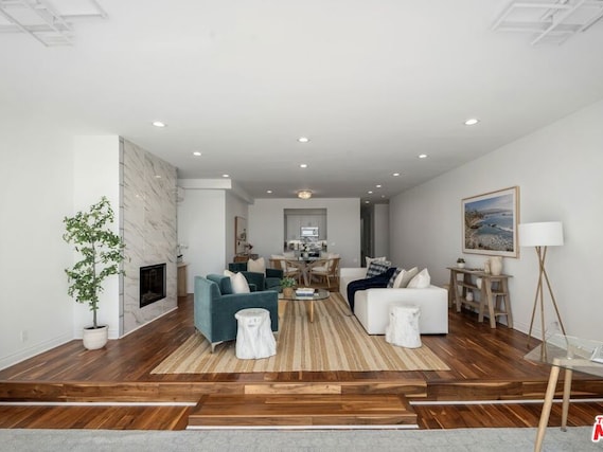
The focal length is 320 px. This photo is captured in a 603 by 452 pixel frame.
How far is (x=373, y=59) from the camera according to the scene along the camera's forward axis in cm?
240

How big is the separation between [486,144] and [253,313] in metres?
4.04

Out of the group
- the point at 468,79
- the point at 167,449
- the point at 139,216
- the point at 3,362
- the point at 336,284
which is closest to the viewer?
the point at 167,449

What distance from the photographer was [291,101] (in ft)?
10.2

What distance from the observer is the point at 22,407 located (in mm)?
2909

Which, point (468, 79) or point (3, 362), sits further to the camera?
point (3, 362)

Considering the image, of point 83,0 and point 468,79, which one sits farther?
point 468,79

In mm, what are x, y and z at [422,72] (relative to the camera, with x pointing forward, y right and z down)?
(2587, 986, -1253)

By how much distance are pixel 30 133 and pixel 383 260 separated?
5803 mm

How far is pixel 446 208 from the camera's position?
6.65 m

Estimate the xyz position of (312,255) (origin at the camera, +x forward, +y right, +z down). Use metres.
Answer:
(10.56, 0.35, 0.99)

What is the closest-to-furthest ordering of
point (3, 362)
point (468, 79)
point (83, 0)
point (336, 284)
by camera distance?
point (83, 0) < point (468, 79) < point (3, 362) < point (336, 284)

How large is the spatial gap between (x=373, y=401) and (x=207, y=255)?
18.3ft

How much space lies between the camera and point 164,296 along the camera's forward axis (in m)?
5.56

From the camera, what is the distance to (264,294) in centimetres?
400

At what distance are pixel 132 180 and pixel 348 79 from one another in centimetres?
341

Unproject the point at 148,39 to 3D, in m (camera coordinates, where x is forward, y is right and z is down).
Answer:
(2.16, -1.03, -1.26)

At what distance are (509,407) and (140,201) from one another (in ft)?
16.6

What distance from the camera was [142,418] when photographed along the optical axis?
2.69m

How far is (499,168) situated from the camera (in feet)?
15.9

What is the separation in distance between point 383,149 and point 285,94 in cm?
234

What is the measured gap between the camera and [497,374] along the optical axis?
10.1 feet

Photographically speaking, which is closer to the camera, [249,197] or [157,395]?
[157,395]
